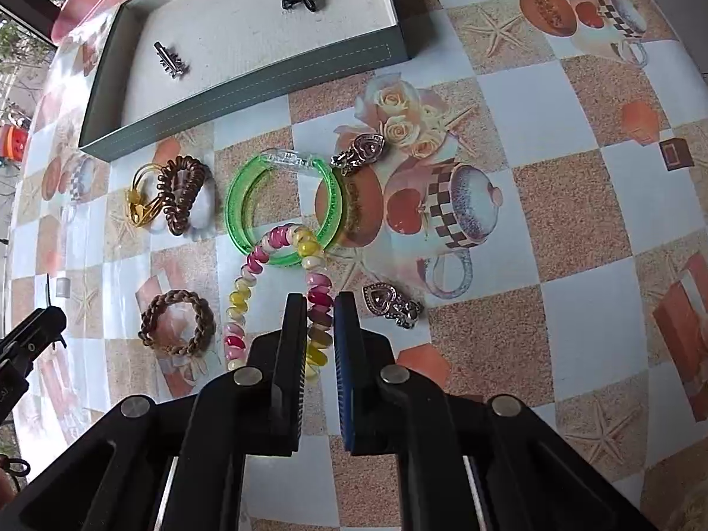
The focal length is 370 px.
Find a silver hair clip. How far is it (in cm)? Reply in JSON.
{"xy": [384, 299], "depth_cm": 19.2}
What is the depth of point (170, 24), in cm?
33.7
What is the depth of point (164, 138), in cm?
29.0
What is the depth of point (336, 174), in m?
0.224
